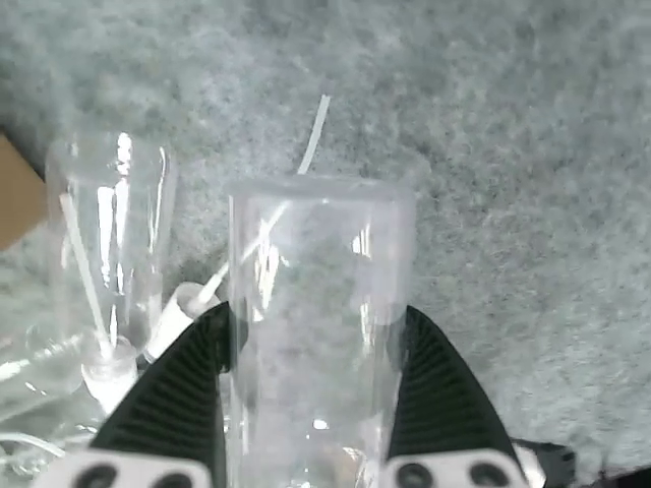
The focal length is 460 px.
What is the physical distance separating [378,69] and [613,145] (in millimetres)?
98

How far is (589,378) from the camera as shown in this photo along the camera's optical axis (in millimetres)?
243

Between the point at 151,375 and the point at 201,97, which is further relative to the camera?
the point at 201,97

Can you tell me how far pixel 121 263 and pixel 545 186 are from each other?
18.7 cm

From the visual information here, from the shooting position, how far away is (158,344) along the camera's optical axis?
22.2 centimetres

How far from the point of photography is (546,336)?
22.9 centimetres

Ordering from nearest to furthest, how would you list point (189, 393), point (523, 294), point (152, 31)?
point (189, 393) < point (152, 31) < point (523, 294)

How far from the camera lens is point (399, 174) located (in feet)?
0.612

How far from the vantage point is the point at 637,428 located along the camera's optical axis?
10.38 inches

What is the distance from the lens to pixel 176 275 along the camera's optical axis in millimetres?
211

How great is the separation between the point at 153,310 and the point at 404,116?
14.6 centimetres

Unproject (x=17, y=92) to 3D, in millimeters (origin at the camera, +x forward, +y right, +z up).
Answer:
(173, -120, 58)

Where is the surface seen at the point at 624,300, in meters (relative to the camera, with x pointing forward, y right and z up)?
(0.218, 0.137, -0.026)

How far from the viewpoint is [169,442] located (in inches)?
3.24

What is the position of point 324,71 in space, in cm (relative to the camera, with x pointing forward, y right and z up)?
(16.8, -0.4, 6.3)

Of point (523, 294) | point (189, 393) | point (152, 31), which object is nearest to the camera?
point (189, 393)

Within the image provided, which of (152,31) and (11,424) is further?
(11,424)

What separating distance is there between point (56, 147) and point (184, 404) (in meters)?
0.140

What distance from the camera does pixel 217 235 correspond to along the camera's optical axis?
202 mm

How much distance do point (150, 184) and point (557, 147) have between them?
164 millimetres

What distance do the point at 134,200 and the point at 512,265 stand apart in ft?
0.549

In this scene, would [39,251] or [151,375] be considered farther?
[39,251]

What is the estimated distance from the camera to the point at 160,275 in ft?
0.692
